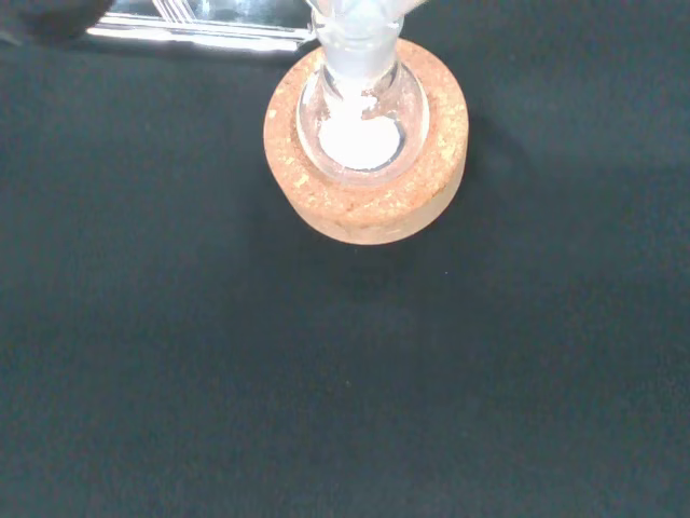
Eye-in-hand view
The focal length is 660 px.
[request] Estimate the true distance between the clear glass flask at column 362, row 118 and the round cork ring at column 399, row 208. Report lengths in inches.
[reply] 1.4 in
